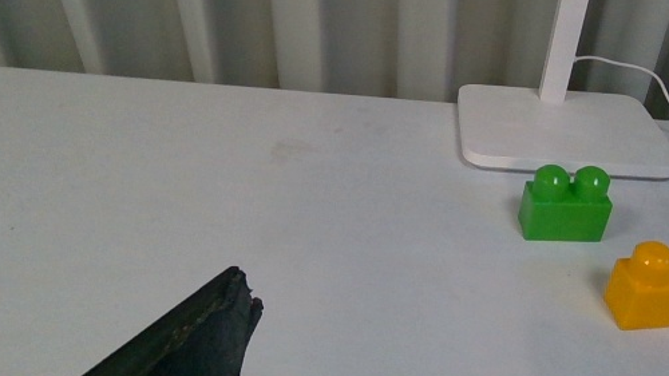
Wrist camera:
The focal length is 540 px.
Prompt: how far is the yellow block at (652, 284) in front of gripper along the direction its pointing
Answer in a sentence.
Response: The fingertips would come level with the yellow block at (652, 284) after a forward move of 182 millimeters.

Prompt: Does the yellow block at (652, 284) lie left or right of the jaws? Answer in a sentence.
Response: In the photo, the yellow block at (652, 284) is found to the right of the gripper.

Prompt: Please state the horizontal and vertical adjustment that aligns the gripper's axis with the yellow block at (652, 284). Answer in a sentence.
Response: The alignment correction needed for the yellow block at (652, 284) in the gripper's own frame is 140 millimeters right and 154 millimeters down.

